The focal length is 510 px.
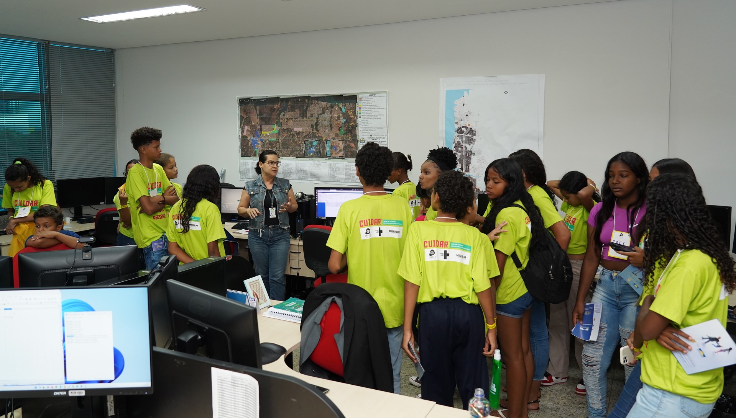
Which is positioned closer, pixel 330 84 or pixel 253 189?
pixel 253 189

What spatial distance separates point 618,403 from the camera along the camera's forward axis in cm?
203

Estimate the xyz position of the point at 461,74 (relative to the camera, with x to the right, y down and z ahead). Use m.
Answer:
(0.87, -1.26, 4.74)

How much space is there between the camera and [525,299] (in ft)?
8.46

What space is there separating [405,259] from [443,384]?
0.61 m

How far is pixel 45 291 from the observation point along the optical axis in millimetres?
1387

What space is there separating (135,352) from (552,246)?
1.95 meters

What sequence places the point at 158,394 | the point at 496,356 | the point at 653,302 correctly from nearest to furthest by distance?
the point at 158,394 → the point at 653,302 → the point at 496,356

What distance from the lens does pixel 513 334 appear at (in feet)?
8.59

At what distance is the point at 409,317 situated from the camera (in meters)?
2.35

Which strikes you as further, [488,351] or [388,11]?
[388,11]

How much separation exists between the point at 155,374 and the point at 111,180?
18.1 ft

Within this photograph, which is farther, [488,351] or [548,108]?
[548,108]

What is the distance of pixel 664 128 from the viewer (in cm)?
408

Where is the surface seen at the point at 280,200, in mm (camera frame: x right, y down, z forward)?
(-717, -73, 4148)

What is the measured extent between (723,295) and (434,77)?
3.59m

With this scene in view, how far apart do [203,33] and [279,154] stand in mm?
1521

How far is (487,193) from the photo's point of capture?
2.63 metres

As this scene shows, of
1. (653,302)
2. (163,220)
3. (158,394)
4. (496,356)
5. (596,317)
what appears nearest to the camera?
(158,394)

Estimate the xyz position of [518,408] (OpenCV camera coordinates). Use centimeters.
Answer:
(80, 105, 269)

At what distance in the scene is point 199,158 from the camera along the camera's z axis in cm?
622

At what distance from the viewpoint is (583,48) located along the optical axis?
14.0ft

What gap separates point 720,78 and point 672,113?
0.39m
